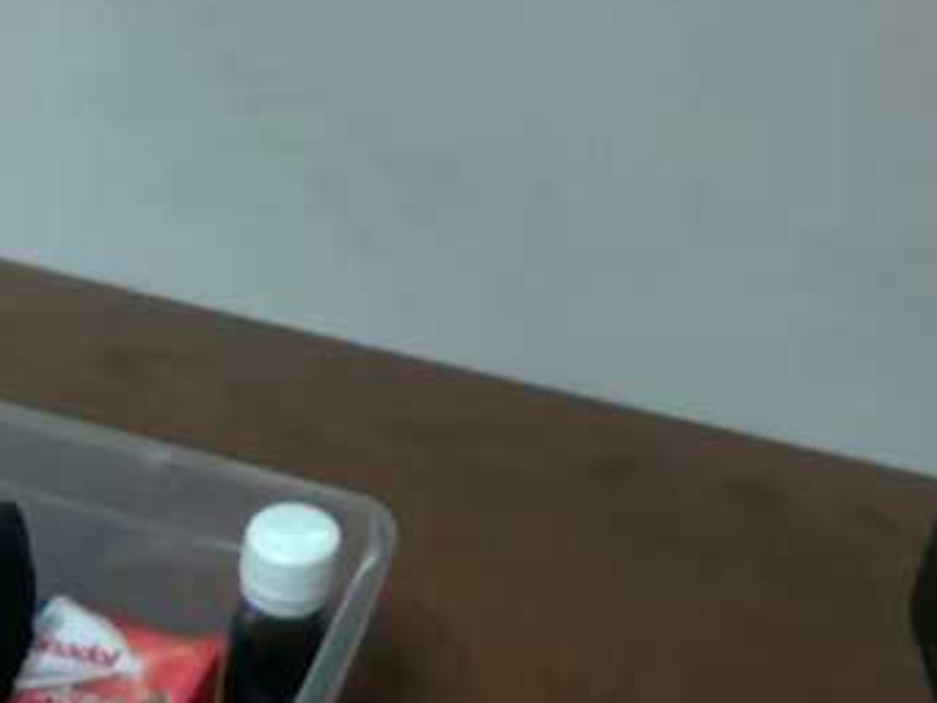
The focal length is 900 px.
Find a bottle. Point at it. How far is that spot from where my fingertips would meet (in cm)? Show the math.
Where the fingertips would meet: pixel (469, 584), depth ~ 9.5 cm
Bottle: pixel (293, 530), depth ~ 27.9 cm
Ahead = object depth - fingertip depth = 27.9 - 9.5 = 18.4 cm
Right of the fingertips ~ -5.5 cm
Down from the fingertips ~ 5.1 cm
Distance = sqrt(ahead**2 + right**2 + down**2) = sqrt(18.4**2 + (-5.5)**2 + 5.1**2) = 19.9 cm
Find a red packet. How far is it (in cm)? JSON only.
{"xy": [114, 687], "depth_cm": 30.5}
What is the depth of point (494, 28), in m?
0.60
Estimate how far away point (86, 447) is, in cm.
34.3
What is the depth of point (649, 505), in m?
0.53
